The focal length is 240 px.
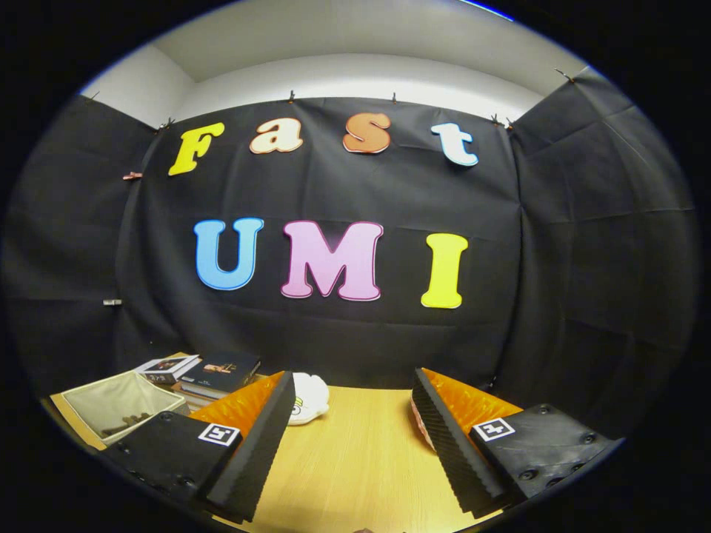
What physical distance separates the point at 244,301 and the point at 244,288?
0.061 meters

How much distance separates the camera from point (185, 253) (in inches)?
34.54

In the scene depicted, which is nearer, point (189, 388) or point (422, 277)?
point (189, 388)

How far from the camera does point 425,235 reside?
0.878 meters

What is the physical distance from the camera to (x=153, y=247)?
32.96 inches

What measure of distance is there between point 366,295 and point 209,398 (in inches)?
25.57

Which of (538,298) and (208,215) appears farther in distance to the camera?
(208,215)

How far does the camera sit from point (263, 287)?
875 millimetres

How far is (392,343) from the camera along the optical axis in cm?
87.4

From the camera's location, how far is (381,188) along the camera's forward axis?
0.873 metres

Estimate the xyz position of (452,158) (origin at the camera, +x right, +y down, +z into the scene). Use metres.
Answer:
(0.410, -0.536, 0.886)

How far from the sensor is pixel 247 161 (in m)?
0.867

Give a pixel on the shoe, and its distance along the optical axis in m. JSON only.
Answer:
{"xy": [308, 397], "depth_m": 0.514}

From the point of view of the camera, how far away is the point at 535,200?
793 mm

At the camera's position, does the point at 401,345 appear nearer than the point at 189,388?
No

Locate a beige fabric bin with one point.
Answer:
(115, 403)

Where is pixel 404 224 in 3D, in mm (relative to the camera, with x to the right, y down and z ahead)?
(179, -178, 875)

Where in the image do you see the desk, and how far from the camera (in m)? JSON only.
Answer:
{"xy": [349, 451], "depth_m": 0.385}

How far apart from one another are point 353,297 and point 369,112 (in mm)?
925

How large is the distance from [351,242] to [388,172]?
1.155 ft
